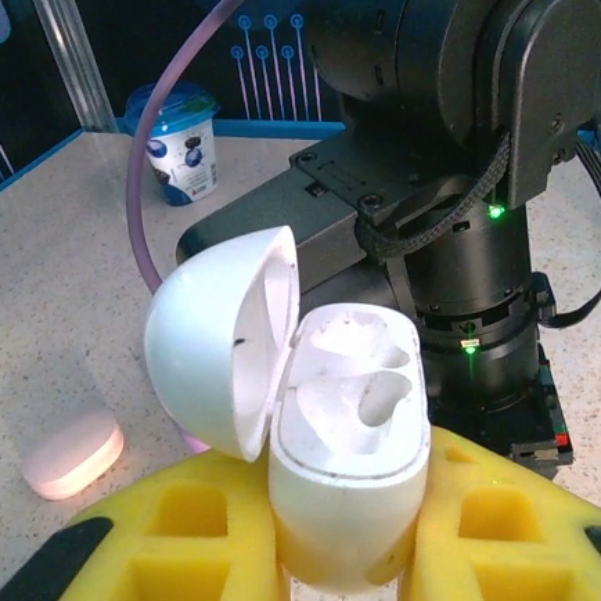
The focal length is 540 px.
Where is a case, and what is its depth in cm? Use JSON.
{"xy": [346, 450], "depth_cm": 6.2}
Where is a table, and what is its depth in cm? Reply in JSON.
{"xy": [0, 359], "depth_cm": 42.9}
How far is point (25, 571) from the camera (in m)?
0.053
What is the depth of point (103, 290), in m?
0.489
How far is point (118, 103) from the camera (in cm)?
83.7
